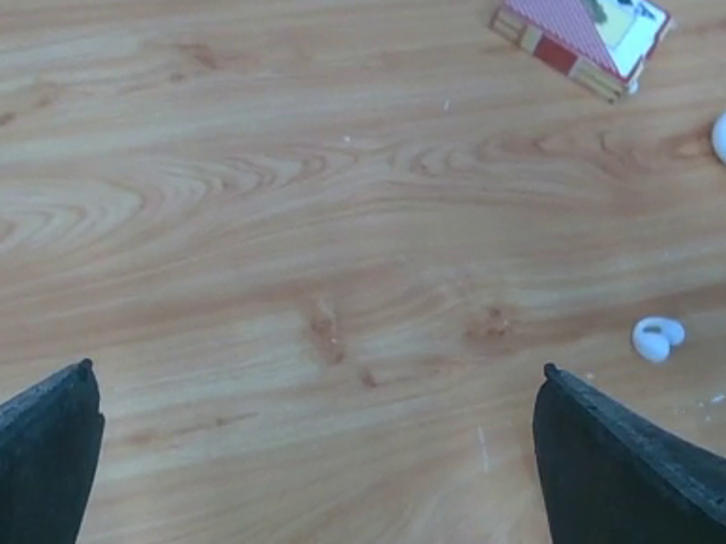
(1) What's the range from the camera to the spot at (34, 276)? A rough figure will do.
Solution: 40 centimetres
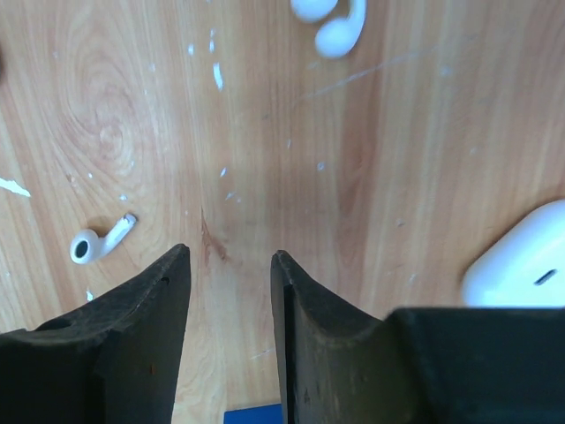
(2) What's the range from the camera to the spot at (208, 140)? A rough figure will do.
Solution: 15 centimetres
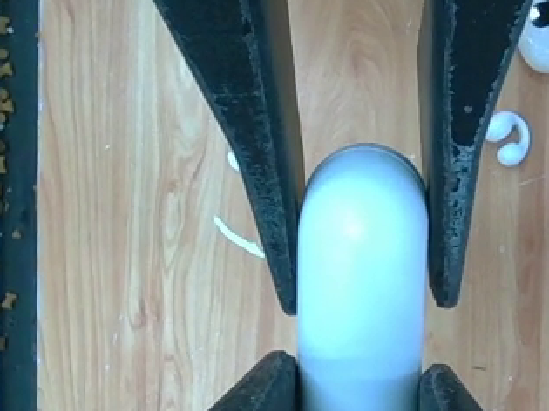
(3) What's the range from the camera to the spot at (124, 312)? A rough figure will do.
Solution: 42 centimetres
